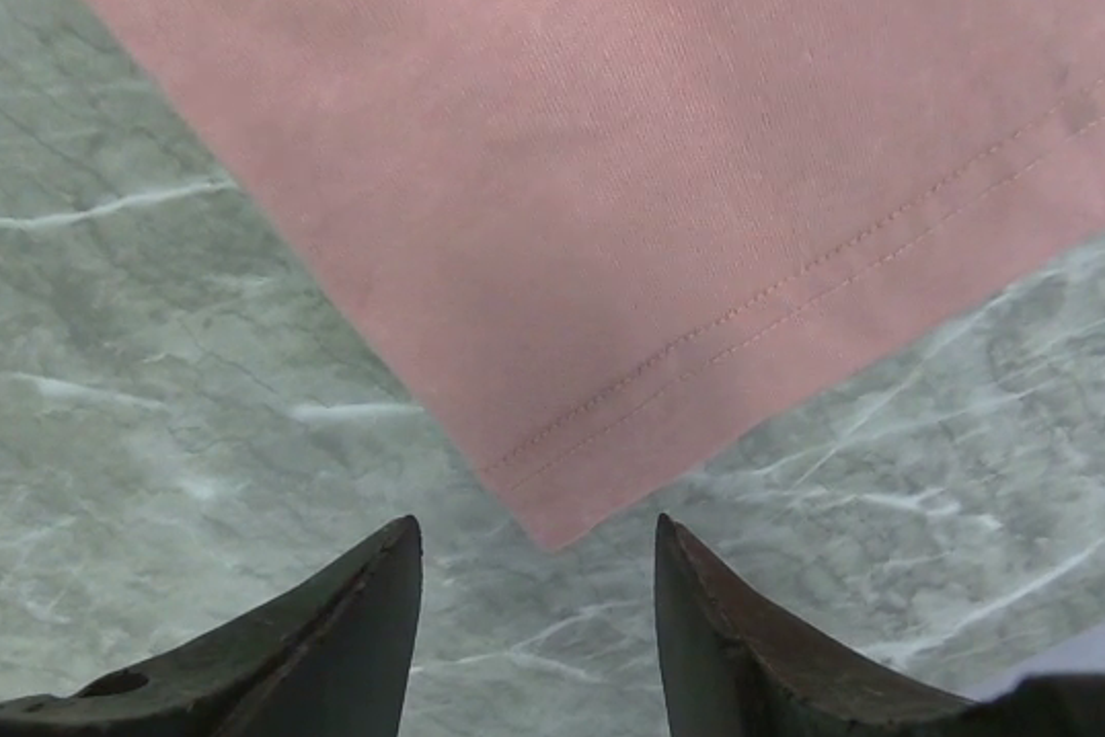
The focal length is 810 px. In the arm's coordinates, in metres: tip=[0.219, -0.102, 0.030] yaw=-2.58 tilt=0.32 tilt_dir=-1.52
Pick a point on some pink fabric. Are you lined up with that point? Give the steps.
Pink fabric: pixel (625, 196)
Spot straight below the gripper: (520, 465)
Error right in the image ≈ 0.020 m
Error up in the image ≈ 0.055 m
Image right, in the arm's axes = (cos(yaw), sin(yaw)) = (cos(-2.58), sin(-2.58)) = (-0.846, -0.533)
Image up, in the arm's axes = (-sin(yaw), cos(yaw)) = (0.533, -0.846)
Move = error right × image right + error up × image up = 0.020 × (-0.846, -0.533) + 0.055 × (0.533, -0.846) = (0.012, -0.057) m
Target = tip + move = (0.219, -0.102) + (0.012, -0.057) = (0.231, -0.159) m
Distance to move = √(0.012² + (-0.057)²) = 0.058 m
Lined up (within 0.02 m)? 0.058 ≥ 0.02, so no
